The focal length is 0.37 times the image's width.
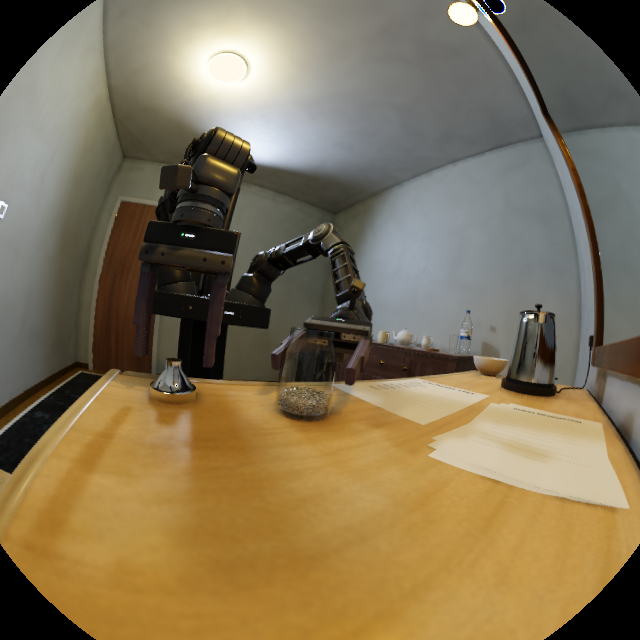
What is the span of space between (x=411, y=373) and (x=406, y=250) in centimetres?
128.2

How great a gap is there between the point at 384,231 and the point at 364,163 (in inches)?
31.42

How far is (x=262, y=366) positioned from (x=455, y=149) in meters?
3.233

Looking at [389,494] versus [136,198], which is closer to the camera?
[389,494]

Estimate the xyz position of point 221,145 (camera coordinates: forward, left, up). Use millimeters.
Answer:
(212, 119, 211)

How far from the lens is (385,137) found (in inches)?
63.05

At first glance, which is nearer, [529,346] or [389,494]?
[389,494]

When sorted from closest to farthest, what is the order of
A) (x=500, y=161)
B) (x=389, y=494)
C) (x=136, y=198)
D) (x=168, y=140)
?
(x=389, y=494)
(x=500, y=161)
(x=168, y=140)
(x=136, y=198)

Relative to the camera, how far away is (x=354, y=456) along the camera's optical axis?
17.5cm

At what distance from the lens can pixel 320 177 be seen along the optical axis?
242.9 centimetres

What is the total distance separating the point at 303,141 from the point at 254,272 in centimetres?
180.8

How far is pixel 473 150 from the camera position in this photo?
1.407m

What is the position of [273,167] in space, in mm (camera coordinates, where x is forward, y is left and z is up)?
(2286, 536, 1757)

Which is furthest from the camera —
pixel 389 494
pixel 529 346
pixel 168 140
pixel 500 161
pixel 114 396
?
pixel 168 140

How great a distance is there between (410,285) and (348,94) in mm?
1761

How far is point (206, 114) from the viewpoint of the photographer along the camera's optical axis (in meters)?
1.365

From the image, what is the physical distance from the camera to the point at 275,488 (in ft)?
0.395

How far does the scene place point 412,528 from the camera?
8.7 cm

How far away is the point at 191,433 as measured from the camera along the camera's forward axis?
0.537 feet

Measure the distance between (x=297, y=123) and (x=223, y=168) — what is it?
205.3 centimetres

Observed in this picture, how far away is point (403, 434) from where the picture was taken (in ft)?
0.742

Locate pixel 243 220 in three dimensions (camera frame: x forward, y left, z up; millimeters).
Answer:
(2671, 961, 1249)

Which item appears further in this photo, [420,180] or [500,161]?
[420,180]
